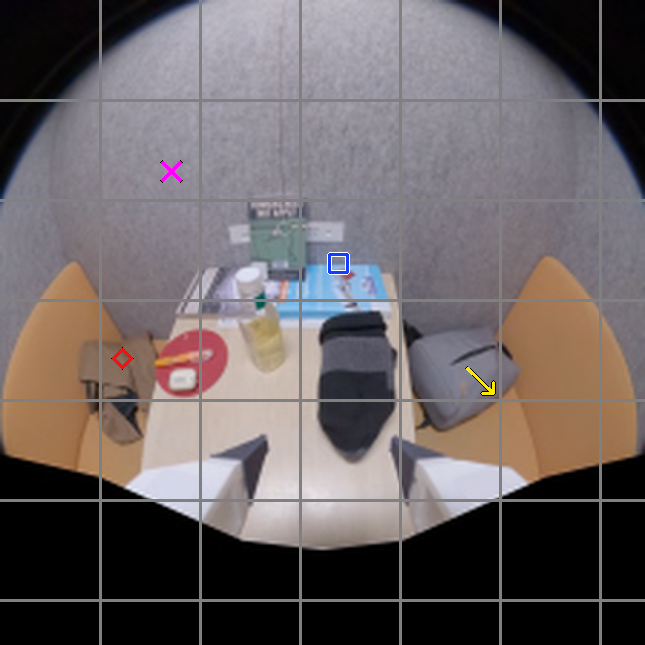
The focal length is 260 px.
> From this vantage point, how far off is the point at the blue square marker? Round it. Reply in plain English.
The range from the camera to the point at the blue square marker is 67 centimeters.
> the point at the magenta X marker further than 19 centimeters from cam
yes
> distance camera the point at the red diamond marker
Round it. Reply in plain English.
The camera sees the point at the red diamond marker at a depth of 67 centimeters.
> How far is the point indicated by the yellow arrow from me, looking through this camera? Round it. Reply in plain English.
The point indicated by the yellow arrow has a depth from the camera of 61 centimeters.
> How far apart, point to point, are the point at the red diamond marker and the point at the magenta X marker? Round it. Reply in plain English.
The real-world distance between the point at the red diamond marker and the point at the magenta X marker is approximately 64 centimeters.
